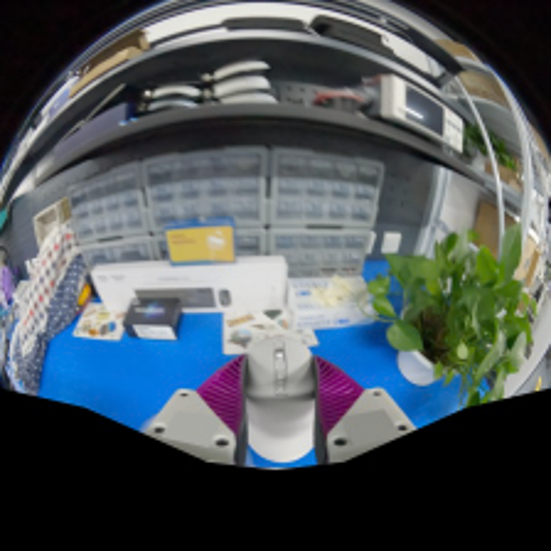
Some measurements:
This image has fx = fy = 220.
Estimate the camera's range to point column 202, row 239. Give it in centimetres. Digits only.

42.0

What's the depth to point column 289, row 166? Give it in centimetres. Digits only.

41.4

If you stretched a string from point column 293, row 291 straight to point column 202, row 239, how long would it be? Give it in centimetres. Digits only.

23.7

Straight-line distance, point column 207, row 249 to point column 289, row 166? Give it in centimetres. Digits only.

24.6

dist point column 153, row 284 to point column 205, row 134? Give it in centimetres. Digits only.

41.8

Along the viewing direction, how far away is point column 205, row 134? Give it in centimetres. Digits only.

46.8

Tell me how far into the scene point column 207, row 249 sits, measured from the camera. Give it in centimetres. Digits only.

43.3

